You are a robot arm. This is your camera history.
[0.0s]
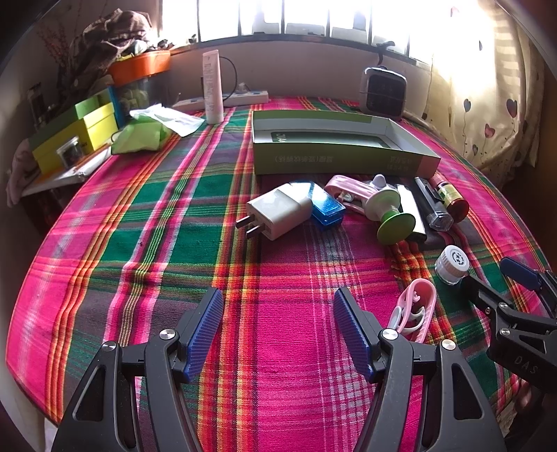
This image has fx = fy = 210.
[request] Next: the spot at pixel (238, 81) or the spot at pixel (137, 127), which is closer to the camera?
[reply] spot at pixel (137, 127)
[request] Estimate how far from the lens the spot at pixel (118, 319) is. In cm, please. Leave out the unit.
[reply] 10.6
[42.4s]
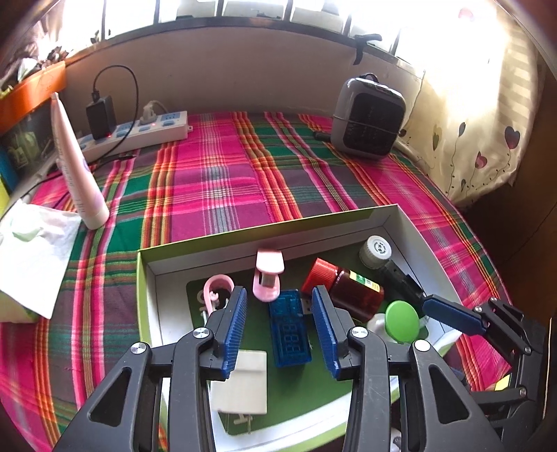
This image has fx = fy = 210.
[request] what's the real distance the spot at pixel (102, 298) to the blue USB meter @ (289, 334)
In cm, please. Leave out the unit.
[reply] 15.2
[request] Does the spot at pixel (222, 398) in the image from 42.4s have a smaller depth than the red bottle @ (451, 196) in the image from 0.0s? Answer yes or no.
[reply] Yes
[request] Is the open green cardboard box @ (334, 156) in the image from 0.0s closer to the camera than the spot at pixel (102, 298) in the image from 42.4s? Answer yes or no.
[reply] No
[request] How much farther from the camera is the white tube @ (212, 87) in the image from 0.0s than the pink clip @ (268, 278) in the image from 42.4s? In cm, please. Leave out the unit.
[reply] 16.1
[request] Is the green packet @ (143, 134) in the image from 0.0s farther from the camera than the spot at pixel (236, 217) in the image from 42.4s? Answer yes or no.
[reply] Yes
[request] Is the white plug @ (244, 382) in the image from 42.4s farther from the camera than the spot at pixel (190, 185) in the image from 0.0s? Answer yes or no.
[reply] No
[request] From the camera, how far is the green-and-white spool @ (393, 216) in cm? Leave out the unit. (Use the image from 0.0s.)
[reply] 13.1
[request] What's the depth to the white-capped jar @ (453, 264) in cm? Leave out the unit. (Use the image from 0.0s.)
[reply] 11.6
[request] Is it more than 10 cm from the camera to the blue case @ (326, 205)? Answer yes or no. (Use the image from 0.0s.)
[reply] Yes
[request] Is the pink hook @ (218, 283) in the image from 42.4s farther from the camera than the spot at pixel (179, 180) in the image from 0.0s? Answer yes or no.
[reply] No
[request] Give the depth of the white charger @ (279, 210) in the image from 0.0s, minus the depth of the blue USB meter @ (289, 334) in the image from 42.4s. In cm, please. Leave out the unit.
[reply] 2.0
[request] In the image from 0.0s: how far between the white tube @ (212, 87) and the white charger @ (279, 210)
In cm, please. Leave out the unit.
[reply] 30.8
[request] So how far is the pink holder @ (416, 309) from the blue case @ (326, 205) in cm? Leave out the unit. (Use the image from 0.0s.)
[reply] 10.0
